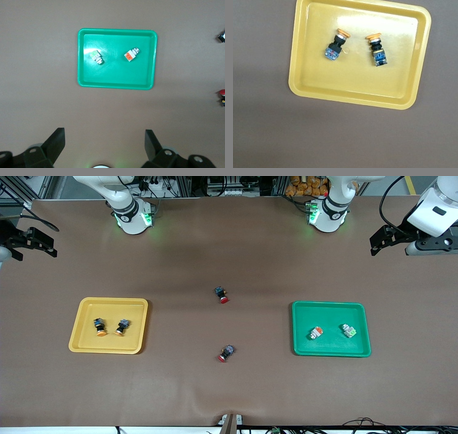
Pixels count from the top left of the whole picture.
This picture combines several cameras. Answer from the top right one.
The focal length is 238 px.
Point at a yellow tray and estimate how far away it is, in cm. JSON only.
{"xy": [357, 84], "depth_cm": 63.9}
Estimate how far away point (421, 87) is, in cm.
63.7
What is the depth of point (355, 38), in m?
0.617
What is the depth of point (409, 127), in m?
0.657
